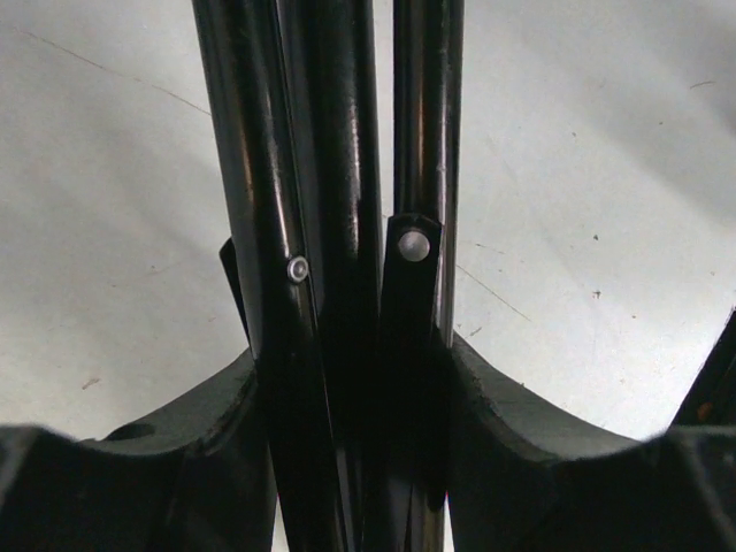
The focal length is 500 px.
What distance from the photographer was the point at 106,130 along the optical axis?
19.8cm

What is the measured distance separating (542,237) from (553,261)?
0.01 metres

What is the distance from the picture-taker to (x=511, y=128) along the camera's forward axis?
0.23m

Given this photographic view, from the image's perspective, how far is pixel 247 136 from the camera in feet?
0.29

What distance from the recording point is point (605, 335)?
0.776 feet

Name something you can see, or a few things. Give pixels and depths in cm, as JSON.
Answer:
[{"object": "rack legs", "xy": [266, 173], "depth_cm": 9.0}, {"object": "folded legs", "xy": [328, 173], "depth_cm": 9.6}]

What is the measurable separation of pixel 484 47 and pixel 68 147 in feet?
0.59

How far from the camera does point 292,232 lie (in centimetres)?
9.4

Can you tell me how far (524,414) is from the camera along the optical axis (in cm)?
8.0

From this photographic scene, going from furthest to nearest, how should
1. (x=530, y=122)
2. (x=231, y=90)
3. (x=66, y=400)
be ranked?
(x=530, y=122)
(x=66, y=400)
(x=231, y=90)

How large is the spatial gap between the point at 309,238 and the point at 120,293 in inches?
5.34

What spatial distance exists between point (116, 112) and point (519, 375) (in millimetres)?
207

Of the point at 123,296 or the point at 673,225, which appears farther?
the point at 673,225

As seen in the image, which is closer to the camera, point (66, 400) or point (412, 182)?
point (412, 182)

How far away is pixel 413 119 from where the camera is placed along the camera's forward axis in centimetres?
9.1

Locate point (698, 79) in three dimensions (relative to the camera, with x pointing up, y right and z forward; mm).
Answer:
(97, 164, 241)

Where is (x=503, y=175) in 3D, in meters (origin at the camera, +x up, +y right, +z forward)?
(0.046, 0.062, 0.226)

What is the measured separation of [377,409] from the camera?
0.11 metres
